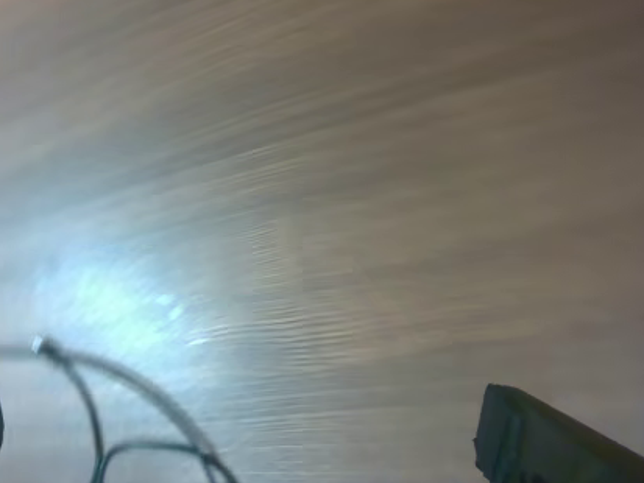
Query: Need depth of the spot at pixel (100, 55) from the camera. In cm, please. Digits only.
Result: 38.5
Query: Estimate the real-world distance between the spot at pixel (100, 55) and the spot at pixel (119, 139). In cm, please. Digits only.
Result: 7.7
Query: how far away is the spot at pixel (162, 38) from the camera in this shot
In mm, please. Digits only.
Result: 369
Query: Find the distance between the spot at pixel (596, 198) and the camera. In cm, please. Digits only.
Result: 28.5
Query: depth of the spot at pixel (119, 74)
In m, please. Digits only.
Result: 0.377
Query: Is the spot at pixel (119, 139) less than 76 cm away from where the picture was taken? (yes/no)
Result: Yes
